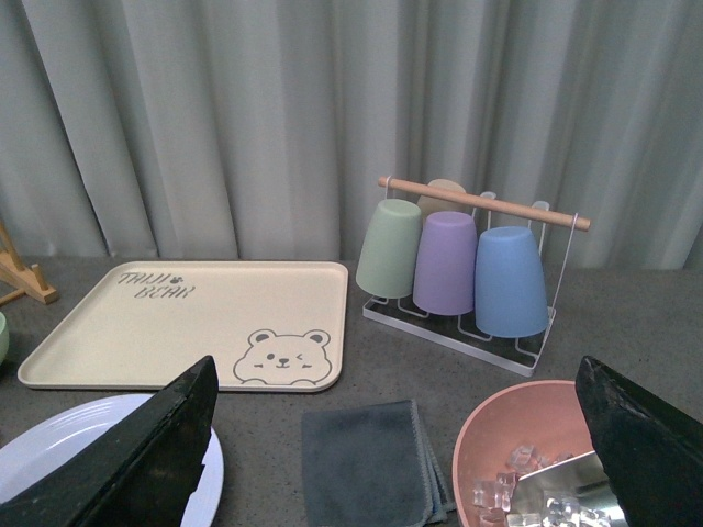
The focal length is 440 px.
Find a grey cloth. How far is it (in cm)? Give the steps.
Position in the image: (371, 472)
Edge pixels: (303, 476), (435, 460)
Size in the image = sqrt((435 - 303)**2 + (476 - 460)**2) = 133 px
Physical size ~ 12.1 cm
Distance = focal length * physical size / size in the image = 440 * 12.1 / 133 = 40.0 cm
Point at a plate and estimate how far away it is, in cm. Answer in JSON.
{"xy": [47, 445], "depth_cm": 40.5}
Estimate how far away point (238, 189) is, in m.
0.698
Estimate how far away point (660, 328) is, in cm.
58.1
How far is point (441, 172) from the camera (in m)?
0.691
